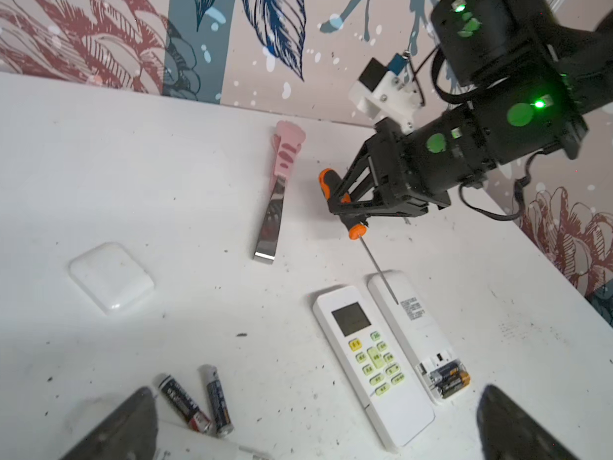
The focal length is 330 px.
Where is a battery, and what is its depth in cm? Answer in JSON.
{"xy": [186, 407], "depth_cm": 22.1}
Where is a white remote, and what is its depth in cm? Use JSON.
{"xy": [391, 393], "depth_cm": 27.7}
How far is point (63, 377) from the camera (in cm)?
21.3
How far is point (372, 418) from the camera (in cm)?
26.6
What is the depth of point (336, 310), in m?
0.315
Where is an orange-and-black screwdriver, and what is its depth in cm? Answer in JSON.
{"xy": [354, 222], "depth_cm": 34.2}
